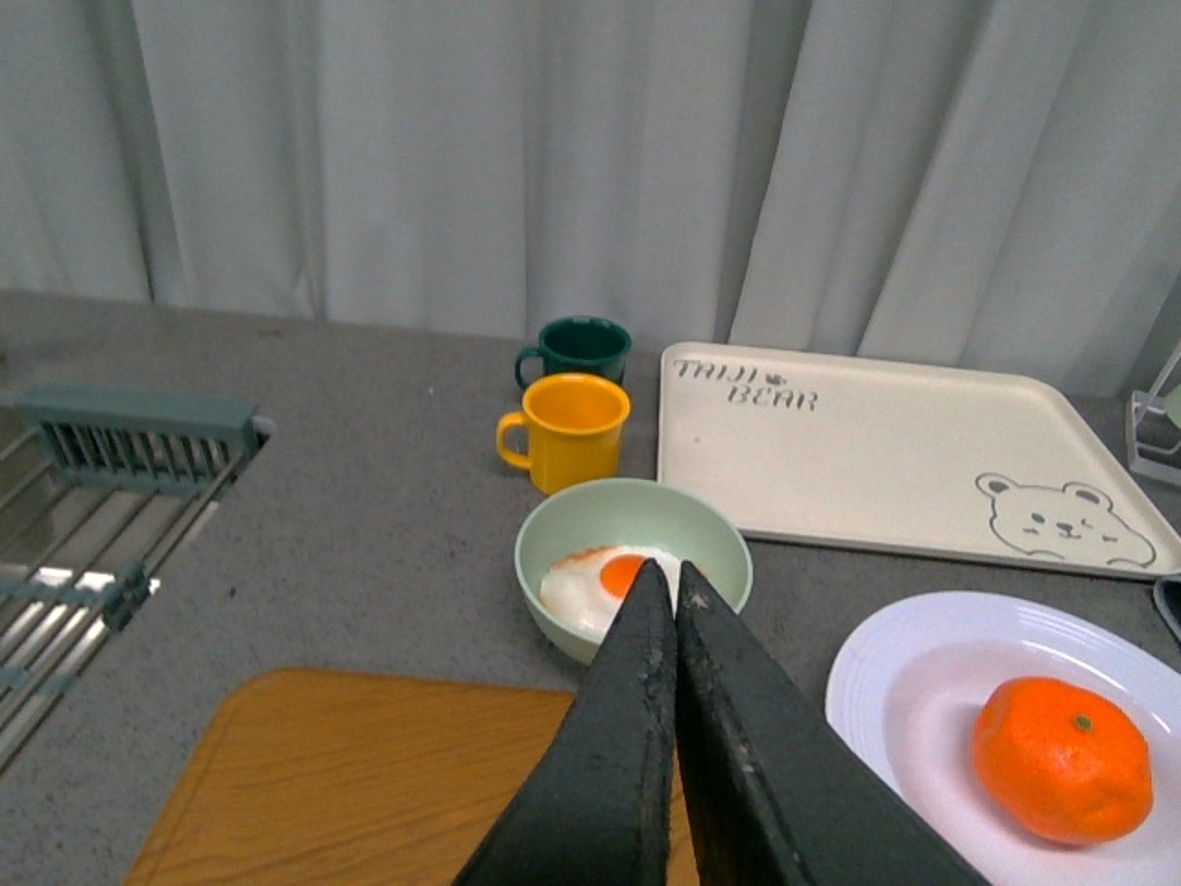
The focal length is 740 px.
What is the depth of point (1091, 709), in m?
0.343
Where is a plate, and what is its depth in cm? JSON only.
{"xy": [912, 678], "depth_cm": 40.7}
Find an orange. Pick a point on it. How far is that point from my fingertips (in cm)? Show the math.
Where the fingertips would meet: pixel (663, 587), depth ≈ 10.2 cm
Orange: pixel (1060, 755), depth ≈ 32.8 cm
Ahead = object depth - fingertip depth = 32.8 - 10.2 = 22.6 cm
Right of the fingertips ≈ 20.1 cm
Down from the fingertips ≈ 11.7 cm
Total distance = √(ahead² + right² + down²) = √(22.6² + 20.1² + 11.7²) = 32.4 cm
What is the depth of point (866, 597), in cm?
48.5
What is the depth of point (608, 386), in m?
0.544
